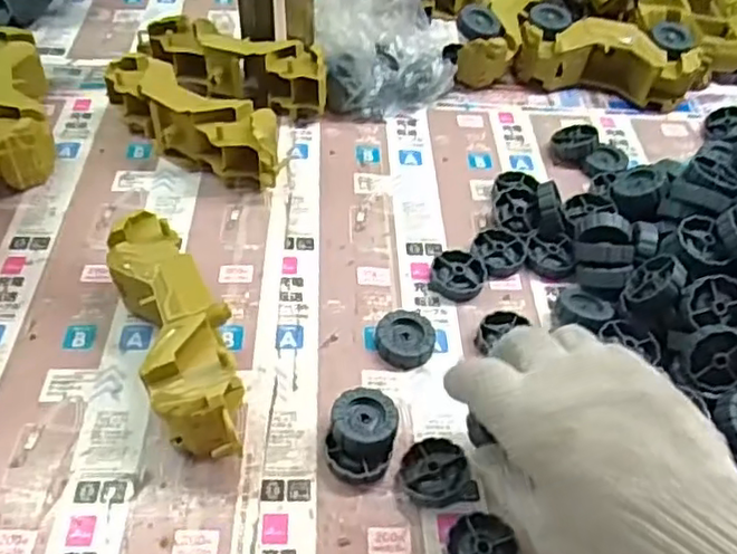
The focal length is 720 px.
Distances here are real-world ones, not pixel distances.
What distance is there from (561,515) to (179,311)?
9.12 inches

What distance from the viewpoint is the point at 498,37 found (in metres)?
0.641

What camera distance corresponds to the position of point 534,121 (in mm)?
655

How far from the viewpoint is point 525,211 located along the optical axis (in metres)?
0.545

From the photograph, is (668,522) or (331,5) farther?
(331,5)

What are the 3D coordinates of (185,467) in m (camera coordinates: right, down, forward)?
(-0.103, 0.108, 0.408)

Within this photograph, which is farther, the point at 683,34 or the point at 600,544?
the point at 683,34

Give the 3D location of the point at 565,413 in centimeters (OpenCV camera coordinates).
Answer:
(8.6, 6.0, 31.5)

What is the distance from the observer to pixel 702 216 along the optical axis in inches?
19.34

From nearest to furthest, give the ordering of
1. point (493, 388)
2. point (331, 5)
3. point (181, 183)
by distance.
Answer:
point (493, 388) → point (181, 183) → point (331, 5)

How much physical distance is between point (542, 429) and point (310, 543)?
14.8cm

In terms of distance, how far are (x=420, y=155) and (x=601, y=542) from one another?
1.238 ft

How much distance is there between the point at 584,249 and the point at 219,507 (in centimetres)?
30.2

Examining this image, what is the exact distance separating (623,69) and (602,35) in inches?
1.64

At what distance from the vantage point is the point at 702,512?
0.286 metres

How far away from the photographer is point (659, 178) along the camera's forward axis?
53.8cm

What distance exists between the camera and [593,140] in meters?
0.605

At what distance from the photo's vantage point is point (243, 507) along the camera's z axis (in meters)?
0.394

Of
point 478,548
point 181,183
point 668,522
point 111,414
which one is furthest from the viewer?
point 181,183

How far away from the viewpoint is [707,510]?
0.286m

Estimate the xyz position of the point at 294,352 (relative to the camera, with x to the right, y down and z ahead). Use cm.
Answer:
(-4.8, 4.9, 46.5)

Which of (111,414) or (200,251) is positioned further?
(200,251)

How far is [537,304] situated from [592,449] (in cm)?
21.6
